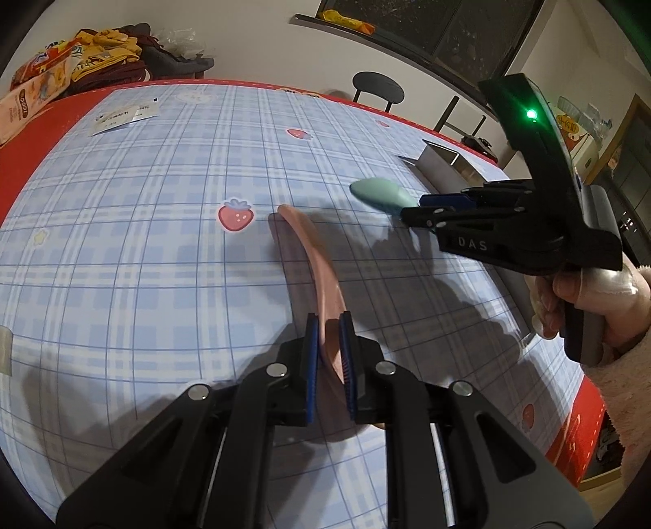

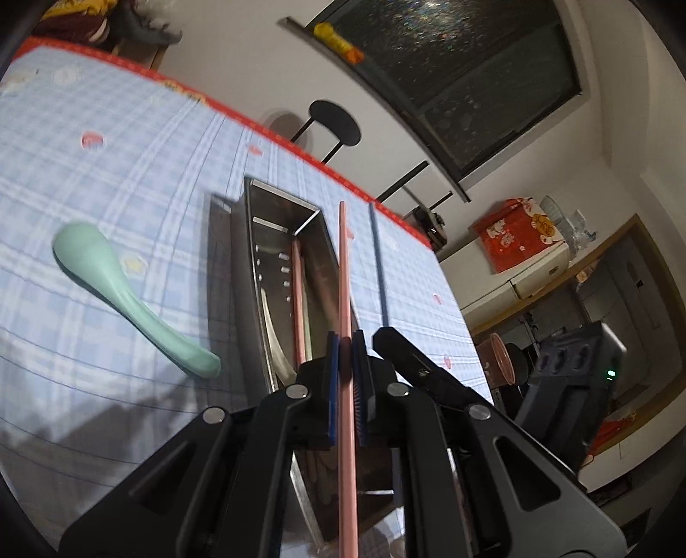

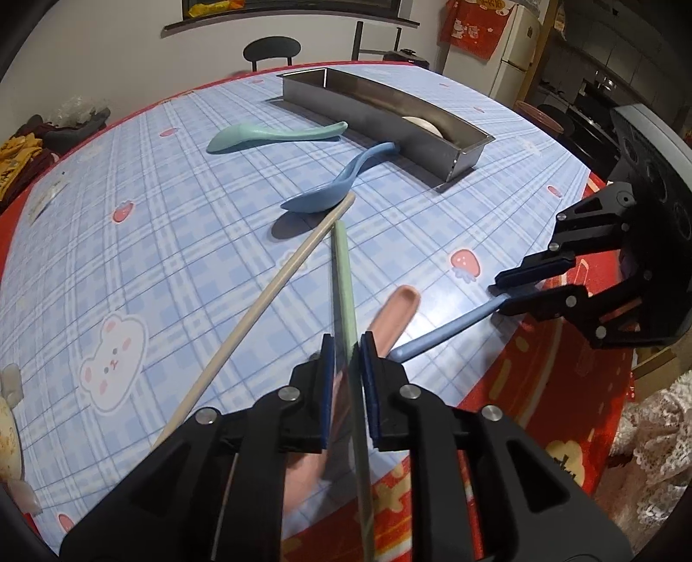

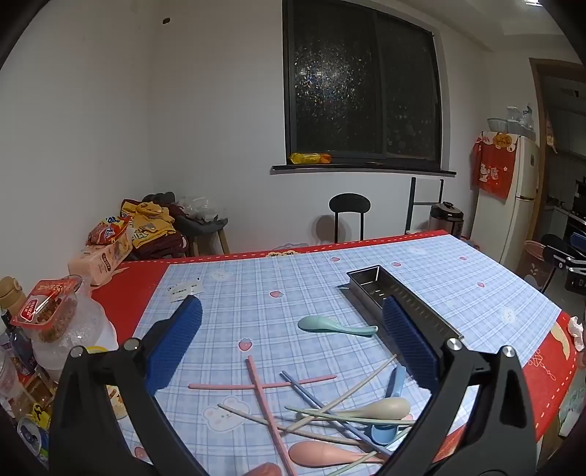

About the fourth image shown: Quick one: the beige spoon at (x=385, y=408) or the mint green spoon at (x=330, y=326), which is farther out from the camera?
The mint green spoon
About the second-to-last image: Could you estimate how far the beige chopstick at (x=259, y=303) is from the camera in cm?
About 14.2 centimetres
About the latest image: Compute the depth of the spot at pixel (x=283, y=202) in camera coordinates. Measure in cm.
About 140.0 centimetres
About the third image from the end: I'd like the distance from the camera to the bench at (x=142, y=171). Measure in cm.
About 17.0 centimetres
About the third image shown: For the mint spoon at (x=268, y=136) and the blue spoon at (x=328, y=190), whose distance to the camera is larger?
The mint spoon
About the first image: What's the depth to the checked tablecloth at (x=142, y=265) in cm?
About 11.5 centimetres
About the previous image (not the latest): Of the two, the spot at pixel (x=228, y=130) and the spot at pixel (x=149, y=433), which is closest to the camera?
The spot at pixel (x=149, y=433)
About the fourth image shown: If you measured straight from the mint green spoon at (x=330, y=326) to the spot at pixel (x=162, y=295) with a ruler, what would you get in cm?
About 40.3 centimetres
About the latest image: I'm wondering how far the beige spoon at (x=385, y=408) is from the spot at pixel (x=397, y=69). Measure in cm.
About 200.5 centimetres
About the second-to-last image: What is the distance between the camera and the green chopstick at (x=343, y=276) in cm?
About 15.1 centimetres
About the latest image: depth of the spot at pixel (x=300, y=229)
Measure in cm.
About 148.6 centimetres
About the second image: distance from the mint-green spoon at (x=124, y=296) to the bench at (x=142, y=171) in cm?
About 12.7 centimetres
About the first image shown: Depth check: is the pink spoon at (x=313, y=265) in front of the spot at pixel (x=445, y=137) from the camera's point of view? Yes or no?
Yes
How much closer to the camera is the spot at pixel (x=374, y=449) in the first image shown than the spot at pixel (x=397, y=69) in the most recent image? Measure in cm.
118.6 centimetres
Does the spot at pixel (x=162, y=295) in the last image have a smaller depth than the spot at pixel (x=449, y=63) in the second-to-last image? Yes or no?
Yes
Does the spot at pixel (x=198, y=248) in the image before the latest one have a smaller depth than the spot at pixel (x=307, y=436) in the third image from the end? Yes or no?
No
